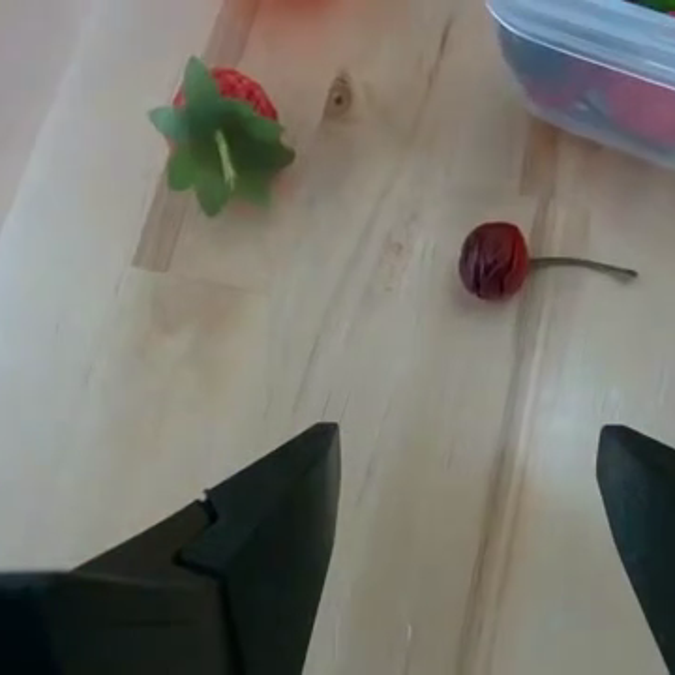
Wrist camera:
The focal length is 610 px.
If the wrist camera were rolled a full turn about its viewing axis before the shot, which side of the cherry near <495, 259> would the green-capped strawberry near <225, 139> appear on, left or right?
left

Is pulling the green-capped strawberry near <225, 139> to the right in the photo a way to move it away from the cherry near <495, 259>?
no

